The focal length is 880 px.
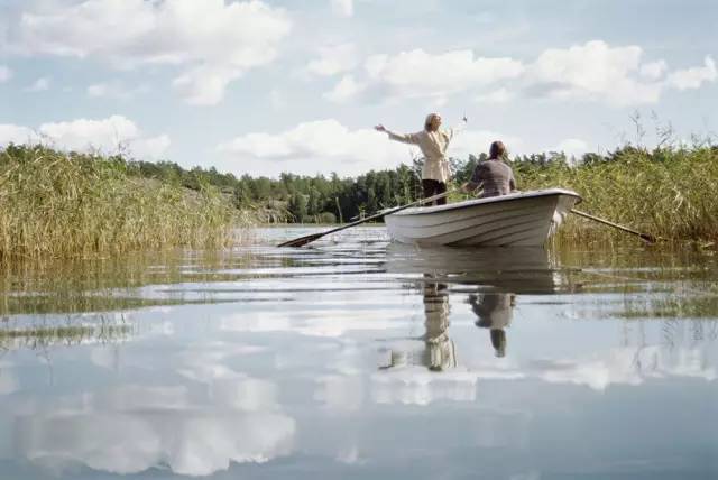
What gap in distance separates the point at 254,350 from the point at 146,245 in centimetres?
1290

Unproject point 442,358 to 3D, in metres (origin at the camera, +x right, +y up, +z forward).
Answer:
(0.32, -0.45, 3.33)

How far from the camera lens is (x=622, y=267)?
910 cm

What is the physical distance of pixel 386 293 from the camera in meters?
6.27

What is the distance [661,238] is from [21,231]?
970 cm

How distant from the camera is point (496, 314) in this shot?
4.77 m

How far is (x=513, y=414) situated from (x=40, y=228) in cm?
1101

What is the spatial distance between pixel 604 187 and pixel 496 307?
1116 cm

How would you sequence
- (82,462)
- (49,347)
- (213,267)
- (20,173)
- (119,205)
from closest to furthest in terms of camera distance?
1. (82,462)
2. (49,347)
3. (213,267)
4. (20,173)
5. (119,205)

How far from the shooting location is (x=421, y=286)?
6.80 metres

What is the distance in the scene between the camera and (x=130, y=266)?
10359 millimetres

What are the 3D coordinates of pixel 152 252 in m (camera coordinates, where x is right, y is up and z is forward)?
(-3.41, -0.21, 14.54)

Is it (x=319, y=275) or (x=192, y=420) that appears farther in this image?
(x=319, y=275)

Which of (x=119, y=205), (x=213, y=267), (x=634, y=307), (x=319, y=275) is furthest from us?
(x=119, y=205)

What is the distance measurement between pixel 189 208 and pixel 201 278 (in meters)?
10.3

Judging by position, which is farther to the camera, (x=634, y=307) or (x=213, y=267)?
(x=213, y=267)

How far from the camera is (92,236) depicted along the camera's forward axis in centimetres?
1330

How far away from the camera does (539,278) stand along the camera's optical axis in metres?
7.56

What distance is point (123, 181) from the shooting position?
1523 centimetres

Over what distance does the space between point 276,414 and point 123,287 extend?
488 cm

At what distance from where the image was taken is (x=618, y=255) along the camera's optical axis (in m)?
11.9

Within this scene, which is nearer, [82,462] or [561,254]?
[82,462]

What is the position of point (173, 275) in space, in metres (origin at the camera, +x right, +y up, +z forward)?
(-1.83, -0.35, 8.70)
